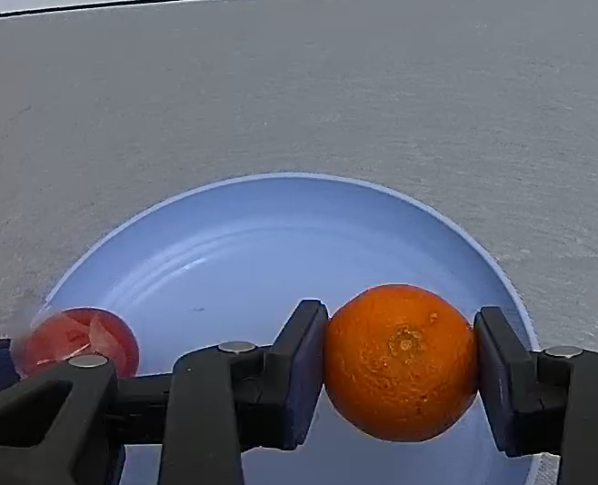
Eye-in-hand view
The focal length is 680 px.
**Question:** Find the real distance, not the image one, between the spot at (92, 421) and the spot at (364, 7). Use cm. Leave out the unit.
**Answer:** 37

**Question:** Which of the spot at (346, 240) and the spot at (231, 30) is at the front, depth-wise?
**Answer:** spot at (346, 240)

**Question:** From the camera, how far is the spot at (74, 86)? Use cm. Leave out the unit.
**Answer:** 41

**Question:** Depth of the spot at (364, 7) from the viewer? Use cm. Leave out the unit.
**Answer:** 40

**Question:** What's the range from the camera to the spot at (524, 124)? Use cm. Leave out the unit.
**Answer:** 32

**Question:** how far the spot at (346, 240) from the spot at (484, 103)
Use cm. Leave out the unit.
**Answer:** 11

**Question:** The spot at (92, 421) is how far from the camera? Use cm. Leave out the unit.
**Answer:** 8

